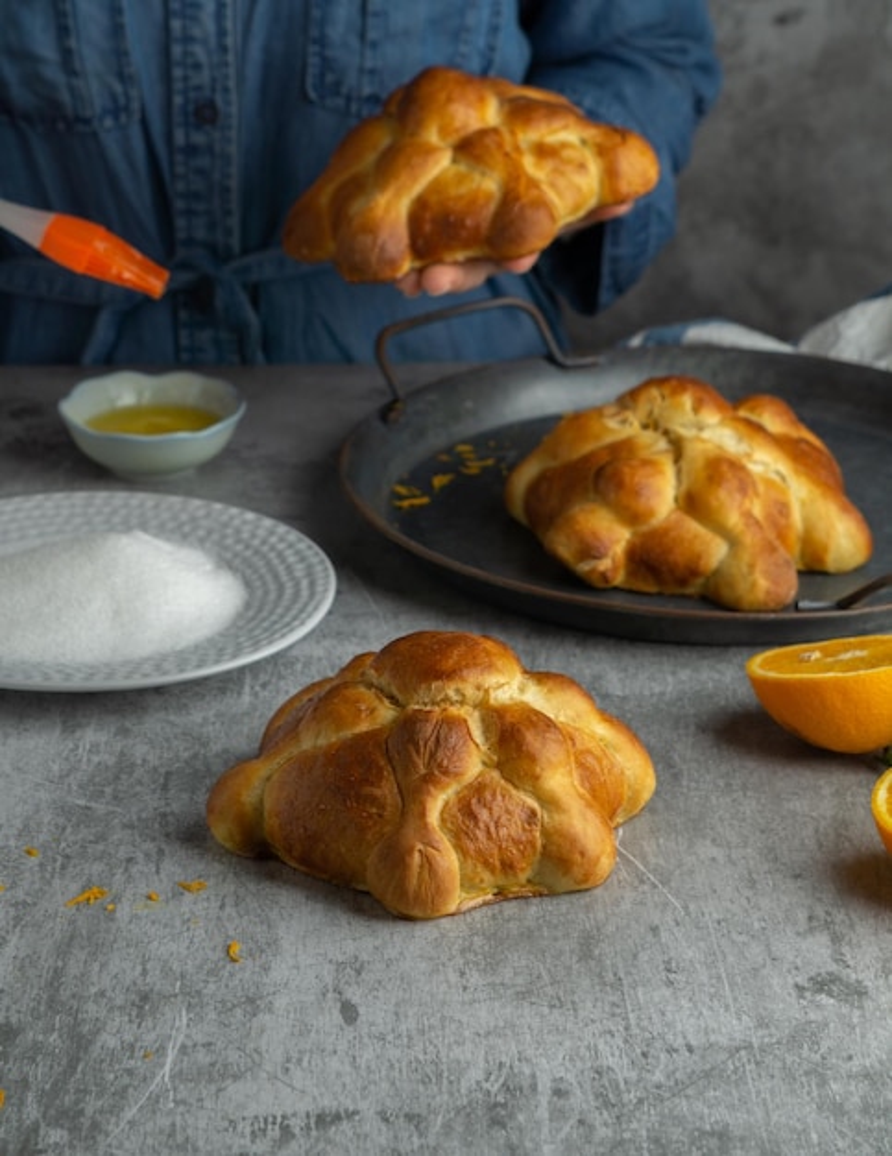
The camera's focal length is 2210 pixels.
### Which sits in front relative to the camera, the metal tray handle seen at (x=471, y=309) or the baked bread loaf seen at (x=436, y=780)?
the baked bread loaf

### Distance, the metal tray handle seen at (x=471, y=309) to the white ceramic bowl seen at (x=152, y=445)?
about 15.4 cm

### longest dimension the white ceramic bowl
about 8.0 cm

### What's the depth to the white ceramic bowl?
about 97.9 cm

